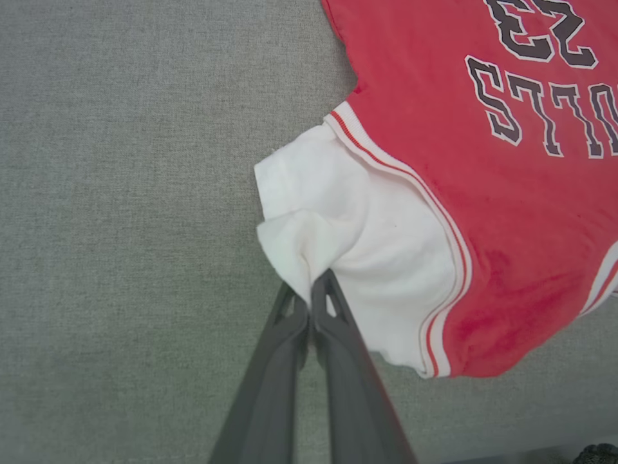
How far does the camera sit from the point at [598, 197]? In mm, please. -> Roughly 182 mm from the viewpoint.
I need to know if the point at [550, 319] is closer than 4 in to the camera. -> nope
